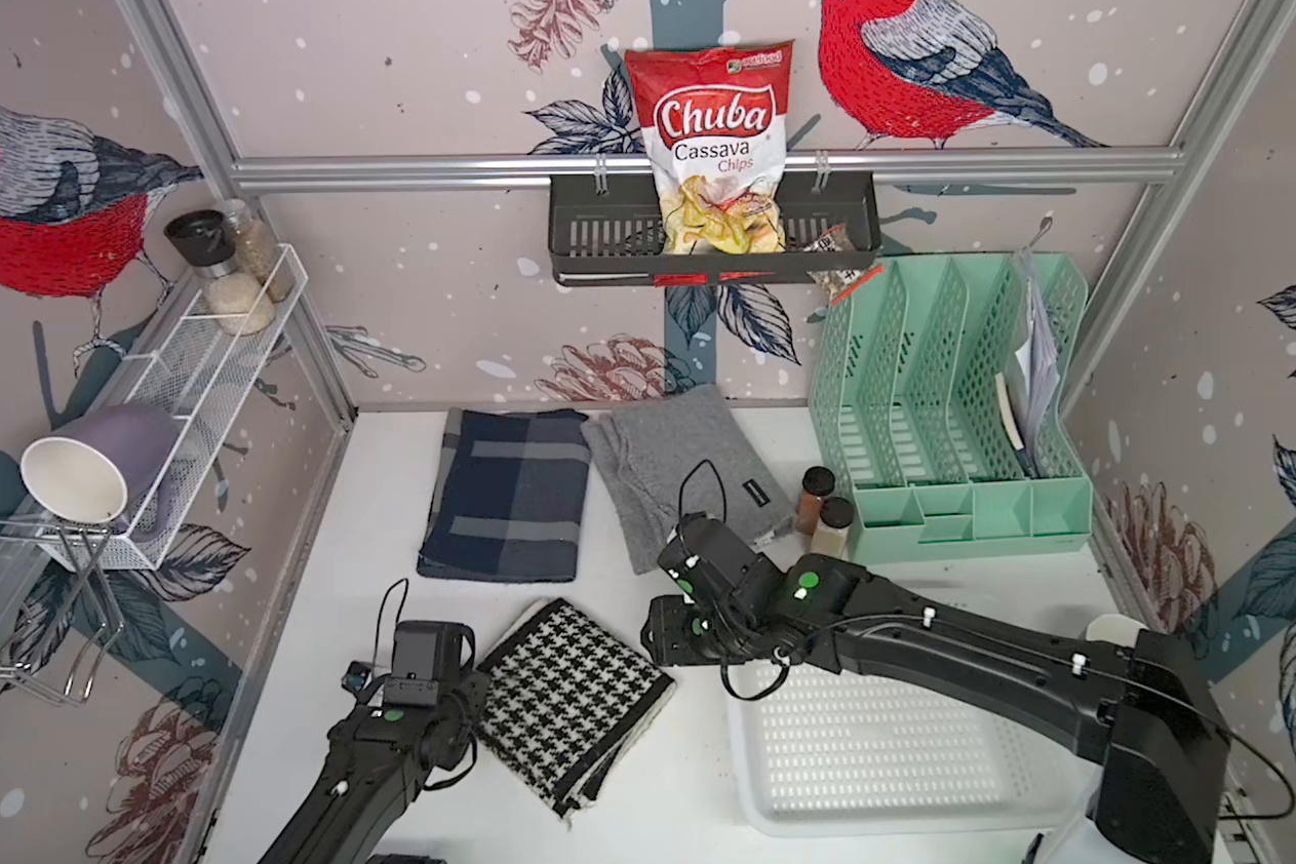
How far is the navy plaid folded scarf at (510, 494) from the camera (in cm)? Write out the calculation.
Endpoints: (434, 487), (586, 501)
Actual size: about 22.8 cm
Size in pixels = sqrt((586 - 434)^2 + (501 - 487)^2) = 153 px
Focal length: about 750 px
Distance = focal length * actual size / size in pixels = 750 * 22.8 / 153 = 111.8 cm
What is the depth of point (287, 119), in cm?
91.3
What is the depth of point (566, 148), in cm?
96.6
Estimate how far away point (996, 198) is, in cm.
103.5
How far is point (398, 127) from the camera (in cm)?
92.3
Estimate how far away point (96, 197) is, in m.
0.77
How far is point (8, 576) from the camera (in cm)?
61.0
